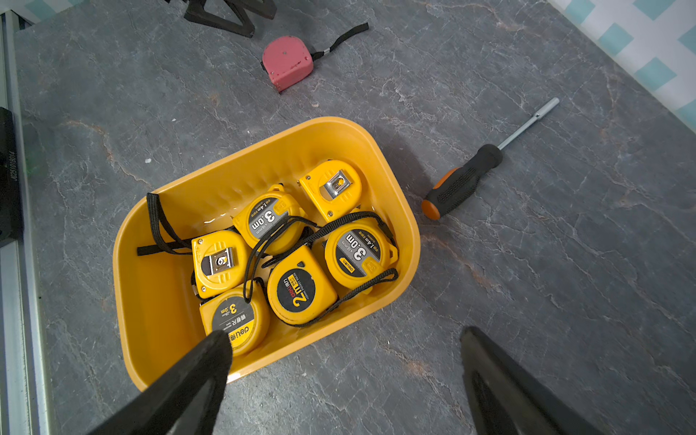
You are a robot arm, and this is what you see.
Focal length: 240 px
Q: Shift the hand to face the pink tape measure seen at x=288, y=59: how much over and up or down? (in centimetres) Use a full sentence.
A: The horizontal and vertical correction to target the pink tape measure seen at x=288, y=59 is 7.1 centimetres left and 10.9 centimetres up.
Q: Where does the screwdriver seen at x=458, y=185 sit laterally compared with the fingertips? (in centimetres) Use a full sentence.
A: Compared with the fingertips, the screwdriver seen at x=458, y=185 sits off to the side by 10.9 centimetres right.
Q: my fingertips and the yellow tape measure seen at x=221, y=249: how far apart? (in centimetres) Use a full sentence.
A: The yellow tape measure seen at x=221, y=249 sits 18.9 centimetres from the gripper's fingertips.
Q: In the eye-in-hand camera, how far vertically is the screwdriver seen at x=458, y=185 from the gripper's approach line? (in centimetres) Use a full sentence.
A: The vertical component of the screwdriver seen at x=458, y=185's offset from the gripper axis, in the wrist image, is 0.4 centimetres up.
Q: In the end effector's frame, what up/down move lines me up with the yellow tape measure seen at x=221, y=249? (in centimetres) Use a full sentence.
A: In gripper coordinates, the vertical correction needed to align with the yellow tape measure seen at x=221, y=249 is 5.2 centimetres down.
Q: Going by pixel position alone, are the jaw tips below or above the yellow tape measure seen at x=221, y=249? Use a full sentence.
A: The jaw tips appear below the yellow tape measure seen at x=221, y=249 in the shot.
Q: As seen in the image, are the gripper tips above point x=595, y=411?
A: Yes.
